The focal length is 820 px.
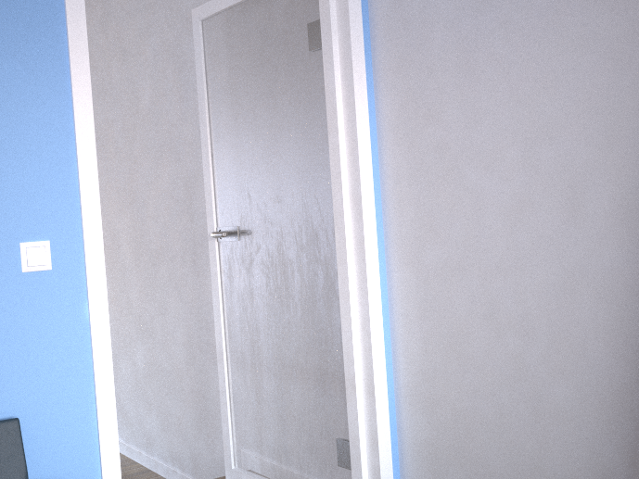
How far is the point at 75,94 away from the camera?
7.37ft

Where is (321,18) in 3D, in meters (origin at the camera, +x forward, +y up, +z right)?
(2.87, 0.77, 0.01)

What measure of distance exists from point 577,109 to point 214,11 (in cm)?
176

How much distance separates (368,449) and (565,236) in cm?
110

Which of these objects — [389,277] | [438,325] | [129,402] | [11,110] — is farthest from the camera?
[129,402]

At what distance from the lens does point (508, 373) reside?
2443 mm

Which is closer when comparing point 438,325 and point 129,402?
point 438,325

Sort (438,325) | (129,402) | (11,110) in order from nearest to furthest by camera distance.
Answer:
(11,110) < (438,325) < (129,402)

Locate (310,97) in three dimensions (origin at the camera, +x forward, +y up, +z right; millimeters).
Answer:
(2972, 513, -34)

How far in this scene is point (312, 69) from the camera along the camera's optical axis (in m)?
2.95

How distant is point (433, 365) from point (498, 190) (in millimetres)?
645

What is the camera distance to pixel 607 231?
213cm

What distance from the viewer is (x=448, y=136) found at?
2576 mm

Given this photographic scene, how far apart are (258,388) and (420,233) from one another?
1086 mm

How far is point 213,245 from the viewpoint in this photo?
355 centimetres

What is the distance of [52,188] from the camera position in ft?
7.28

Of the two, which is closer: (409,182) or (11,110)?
(11,110)

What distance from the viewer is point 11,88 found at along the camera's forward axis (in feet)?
7.09

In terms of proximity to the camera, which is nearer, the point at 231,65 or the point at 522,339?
the point at 522,339

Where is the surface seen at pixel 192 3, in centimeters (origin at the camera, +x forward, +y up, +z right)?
(393, 114, -61)

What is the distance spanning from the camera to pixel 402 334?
9.29 ft

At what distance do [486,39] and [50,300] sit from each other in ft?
4.75

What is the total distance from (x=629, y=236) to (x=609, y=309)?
0.66 feet
